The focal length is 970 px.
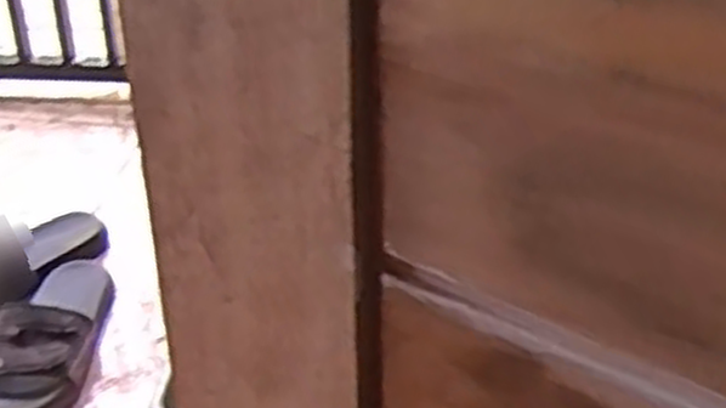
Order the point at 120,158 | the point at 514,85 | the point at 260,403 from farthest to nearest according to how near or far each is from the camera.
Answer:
the point at 120,158
the point at 260,403
the point at 514,85

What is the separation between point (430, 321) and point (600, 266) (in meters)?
0.07

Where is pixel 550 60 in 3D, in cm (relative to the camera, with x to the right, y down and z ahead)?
(4.8, -3.7, 24.7)

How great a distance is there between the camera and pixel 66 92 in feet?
5.52

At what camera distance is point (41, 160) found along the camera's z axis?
154.2 centimetres

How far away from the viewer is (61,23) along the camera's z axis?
2744mm

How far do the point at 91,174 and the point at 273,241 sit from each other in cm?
117.8

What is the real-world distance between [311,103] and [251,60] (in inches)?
1.09

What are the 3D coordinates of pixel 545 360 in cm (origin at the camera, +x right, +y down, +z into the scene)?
(5.6, 4.8, 30.1)

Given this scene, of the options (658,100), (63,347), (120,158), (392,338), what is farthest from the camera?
(120,158)

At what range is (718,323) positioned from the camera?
0.836 feet

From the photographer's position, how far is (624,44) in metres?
0.23

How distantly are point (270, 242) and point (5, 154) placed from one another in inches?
52.43

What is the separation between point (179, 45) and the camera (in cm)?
33.6

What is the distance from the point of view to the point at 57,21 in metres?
2.73

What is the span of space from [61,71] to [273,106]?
1439mm

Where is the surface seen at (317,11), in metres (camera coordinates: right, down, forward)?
(-0.013, -0.057, 0.286)

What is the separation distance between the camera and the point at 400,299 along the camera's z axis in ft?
1.09

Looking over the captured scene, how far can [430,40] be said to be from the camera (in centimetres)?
26.9

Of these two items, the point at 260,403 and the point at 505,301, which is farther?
the point at 260,403

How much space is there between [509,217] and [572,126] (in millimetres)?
41

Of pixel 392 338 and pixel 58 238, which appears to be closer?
pixel 392 338

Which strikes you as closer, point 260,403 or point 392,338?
point 392,338
